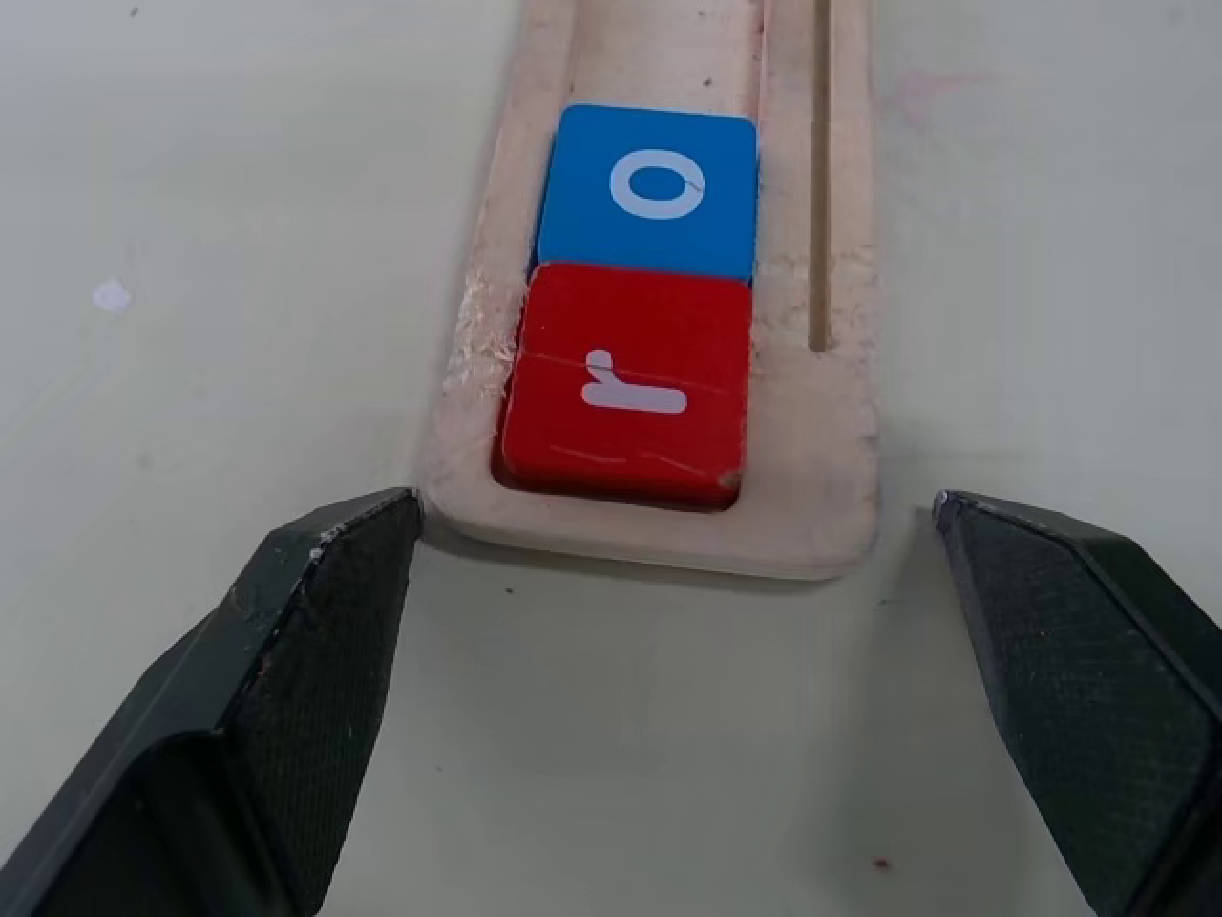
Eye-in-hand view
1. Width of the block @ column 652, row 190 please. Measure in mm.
30 millimeters.
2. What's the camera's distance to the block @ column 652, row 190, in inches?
4.3 inches.
